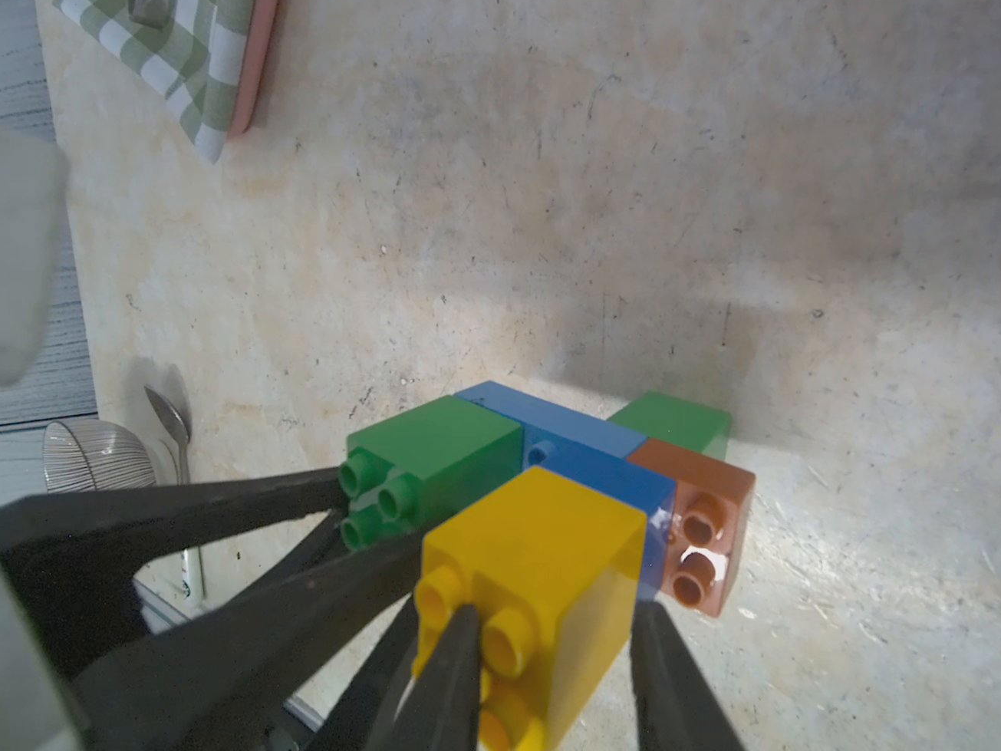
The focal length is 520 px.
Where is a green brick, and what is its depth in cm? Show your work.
Pixel: (444, 452)
Opposite edges: (348, 495), (522, 427)
Size in the image = sqrt((522 - 348)^2 + (495 - 427)^2) = 187 px
Real size: about 4.5 cm
Distance = focal length * real size / size in the image = 520 * 4.5 / 187 = 12.5 cm
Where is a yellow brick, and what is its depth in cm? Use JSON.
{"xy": [536, 554], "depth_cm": 9.2}
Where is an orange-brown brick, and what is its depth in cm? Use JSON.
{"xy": [715, 487], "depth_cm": 12.1}
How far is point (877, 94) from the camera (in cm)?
14.8
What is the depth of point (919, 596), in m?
0.159
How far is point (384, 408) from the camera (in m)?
0.279
